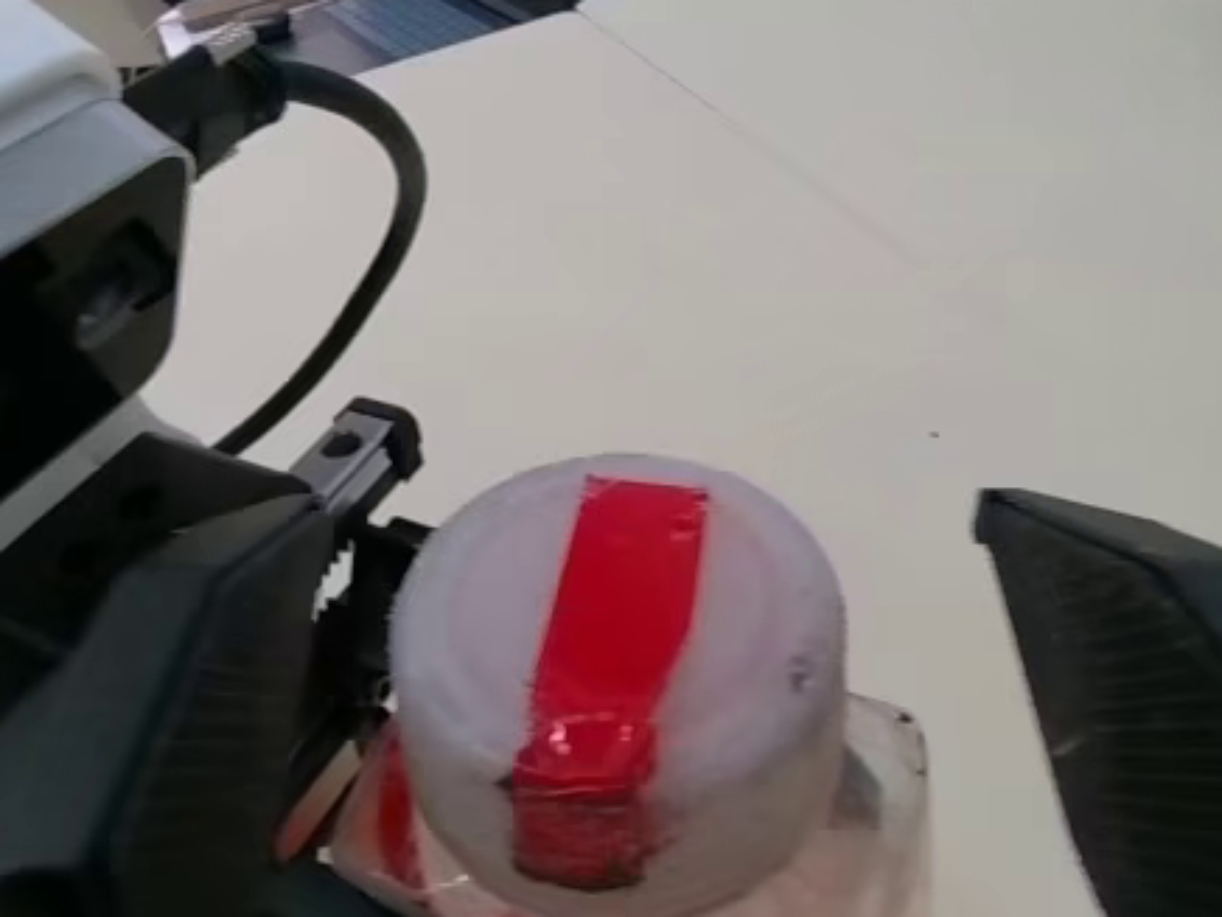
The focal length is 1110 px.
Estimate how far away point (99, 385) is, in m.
0.119
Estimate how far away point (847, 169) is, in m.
0.490
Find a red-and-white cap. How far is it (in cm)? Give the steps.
Pixel: (618, 635)
Opposite edges: (399, 692), (842, 692)
Apparent size = 842 - 399 = 443 px
Actual size ~ 3.8 cm
Depth = focal length * actual size / apparent size = 1110 * 3.8 / 443 = 9.5 cm
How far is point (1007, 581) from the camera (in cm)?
9.5
